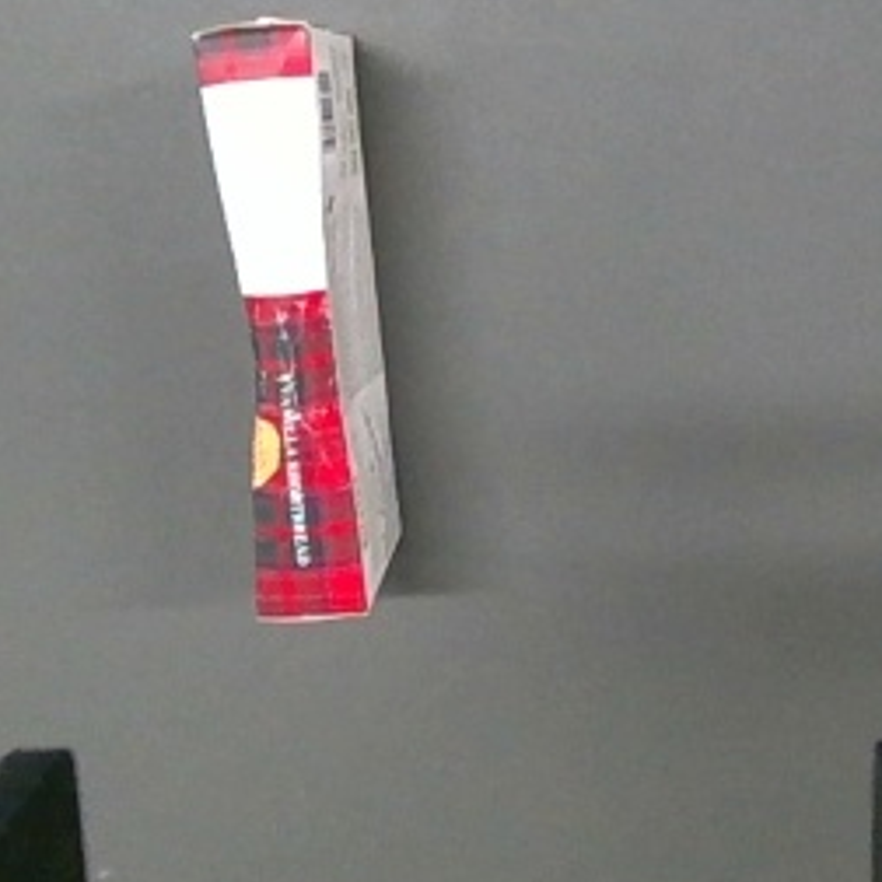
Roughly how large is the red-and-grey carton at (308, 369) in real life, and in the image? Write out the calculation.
Real size: about 21.4 cm
Edges: (270, 18), (336, 616)
Size in pixels = sqrt((336 - 270)^2 + (616 - 18)^2) = 602 px
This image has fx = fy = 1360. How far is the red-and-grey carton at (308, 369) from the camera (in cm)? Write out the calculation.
Distance from the camera = focal length * real size / size in pixels = 1360 * 21.4 / 602 = 48.3 cm
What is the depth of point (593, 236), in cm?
52.8
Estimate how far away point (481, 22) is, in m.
0.512
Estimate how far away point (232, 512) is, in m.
0.561
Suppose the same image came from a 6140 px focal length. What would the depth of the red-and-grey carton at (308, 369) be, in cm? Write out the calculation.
Distance from the camera = focal length * real size / size in pixels = 6140 * 21.4 / 602 = 218.3 cm
